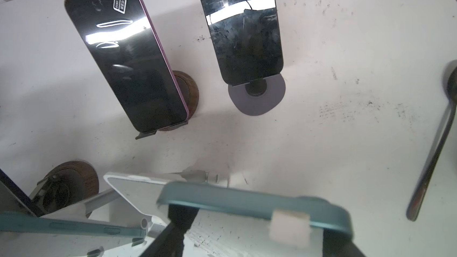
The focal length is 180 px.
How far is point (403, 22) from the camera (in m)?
0.281
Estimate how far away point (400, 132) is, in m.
0.234
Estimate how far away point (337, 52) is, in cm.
27.8
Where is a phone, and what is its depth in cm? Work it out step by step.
Position in the image: (118, 36)
Endpoints: (100, 70), (160, 44)
Size in the image = sqrt((160 - 100)^2 + (70 - 44)^2) = 65 px
Physical size: about 7.2 cm
Depth = focal length * physical size / size in the image = 180 * 7.2 / 65 = 19.9 cm
